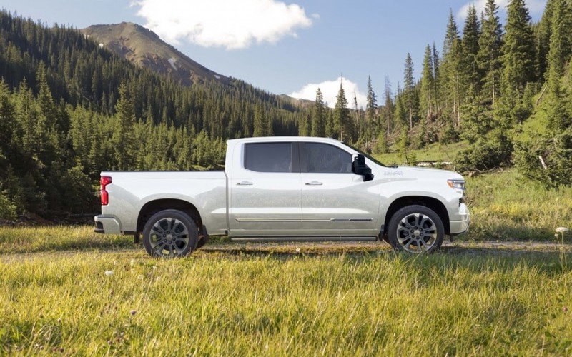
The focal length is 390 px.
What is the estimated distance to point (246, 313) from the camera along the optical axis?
314 centimetres

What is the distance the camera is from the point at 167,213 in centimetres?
666

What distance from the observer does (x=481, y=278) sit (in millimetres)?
4238

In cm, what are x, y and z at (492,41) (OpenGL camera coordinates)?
(3302, 2184, -6194)

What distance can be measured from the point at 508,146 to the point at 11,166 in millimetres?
38235

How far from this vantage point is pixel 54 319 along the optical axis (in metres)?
2.99

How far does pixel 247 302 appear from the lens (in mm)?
3371

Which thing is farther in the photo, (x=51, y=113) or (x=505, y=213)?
(x=51, y=113)

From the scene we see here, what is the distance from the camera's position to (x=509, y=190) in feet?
57.3

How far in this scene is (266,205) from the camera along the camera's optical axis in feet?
21.8

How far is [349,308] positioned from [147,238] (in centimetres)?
445

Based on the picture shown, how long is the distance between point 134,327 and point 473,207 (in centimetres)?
1175

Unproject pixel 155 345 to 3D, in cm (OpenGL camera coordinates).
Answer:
(-83, -106, -247)

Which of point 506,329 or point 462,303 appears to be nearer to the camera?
point 506,329

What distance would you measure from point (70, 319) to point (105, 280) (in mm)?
1326

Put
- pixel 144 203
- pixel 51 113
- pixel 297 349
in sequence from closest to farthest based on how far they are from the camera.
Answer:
1. pixel 297 349
2. pixel 144 203
3. pixel 51 113

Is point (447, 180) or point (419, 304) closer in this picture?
point (419, 304)

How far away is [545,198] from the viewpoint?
13766 mm

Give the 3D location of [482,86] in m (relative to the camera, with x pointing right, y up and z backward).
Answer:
(33.81, 15.83, -66.88)

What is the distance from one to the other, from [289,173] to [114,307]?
4.03 metres

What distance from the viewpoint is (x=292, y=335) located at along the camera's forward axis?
2756 millimetres

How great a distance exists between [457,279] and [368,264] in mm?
1044

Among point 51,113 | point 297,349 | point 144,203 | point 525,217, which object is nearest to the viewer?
point 297,349
